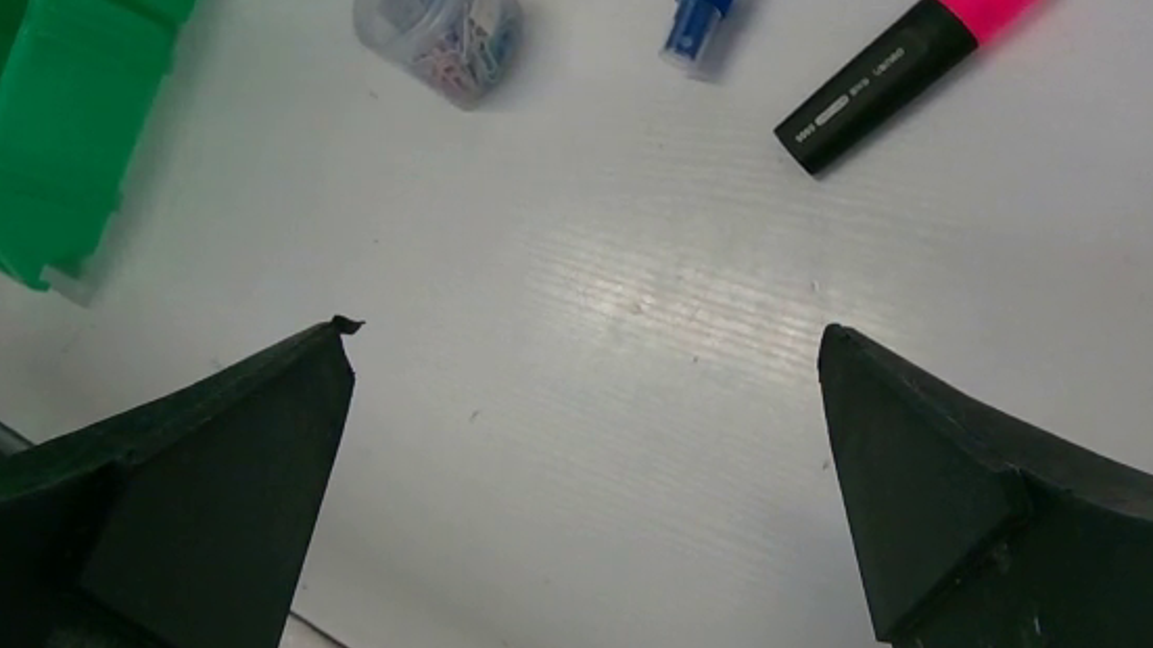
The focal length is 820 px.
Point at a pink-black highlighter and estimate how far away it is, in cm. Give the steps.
Pixel: (955, 21)
Endpoints: (892, 28), (935, 82)
Span in the image = sqrt((935 - 892)^2 + (82 - 28)^2) = 69 px
Physical span: about 2.4 cm
Depth = focal length * physical span / span in the image = 820 * 2.4 / 69 = 28.5 cm
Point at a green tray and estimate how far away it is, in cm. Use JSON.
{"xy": [55, 21], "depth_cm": 43.8}
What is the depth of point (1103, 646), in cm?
6.3
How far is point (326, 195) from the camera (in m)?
0.416
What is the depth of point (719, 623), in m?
0.279
